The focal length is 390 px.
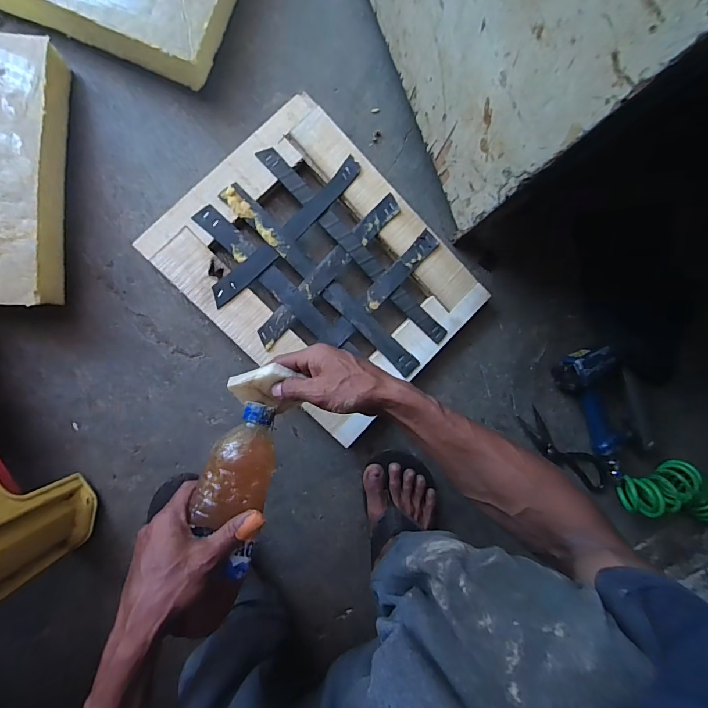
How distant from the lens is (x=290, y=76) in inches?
21.81

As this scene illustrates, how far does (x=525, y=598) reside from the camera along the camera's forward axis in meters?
0.214

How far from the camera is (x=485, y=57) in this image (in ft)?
1.191

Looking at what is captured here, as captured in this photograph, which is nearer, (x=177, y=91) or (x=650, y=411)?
(x=177, y=91)

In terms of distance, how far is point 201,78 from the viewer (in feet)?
1.645

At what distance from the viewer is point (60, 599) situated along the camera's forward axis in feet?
1.709

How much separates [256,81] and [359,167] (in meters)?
0.188

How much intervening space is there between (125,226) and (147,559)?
1.370 ft

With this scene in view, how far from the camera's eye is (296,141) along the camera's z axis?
53.1cm

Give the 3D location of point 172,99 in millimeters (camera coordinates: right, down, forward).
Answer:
(-246, -344, 523)

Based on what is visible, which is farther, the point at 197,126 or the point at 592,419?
the point at 592,419

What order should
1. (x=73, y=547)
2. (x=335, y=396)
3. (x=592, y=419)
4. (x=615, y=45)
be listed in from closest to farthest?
(x=615, y=45) → (x=335, y=396) → (x=73, y=547) → (x=592, y=419)

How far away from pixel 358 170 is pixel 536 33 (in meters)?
0.276

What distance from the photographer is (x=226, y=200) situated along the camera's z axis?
1.688 feet

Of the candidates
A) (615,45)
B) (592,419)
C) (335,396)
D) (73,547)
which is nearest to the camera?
(615,45)

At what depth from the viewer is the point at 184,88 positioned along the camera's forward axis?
51.7 cm

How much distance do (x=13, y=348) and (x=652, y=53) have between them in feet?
2.288

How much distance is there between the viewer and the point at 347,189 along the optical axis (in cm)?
54.5

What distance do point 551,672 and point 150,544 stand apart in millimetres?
314

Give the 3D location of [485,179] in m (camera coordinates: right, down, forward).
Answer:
(0.148, -0.196, 0.436)

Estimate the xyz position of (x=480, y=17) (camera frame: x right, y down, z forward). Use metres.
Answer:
(0.114, -0.303, 0.349)

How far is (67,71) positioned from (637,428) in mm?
962

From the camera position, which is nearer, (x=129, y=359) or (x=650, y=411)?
(x=129, y=359)
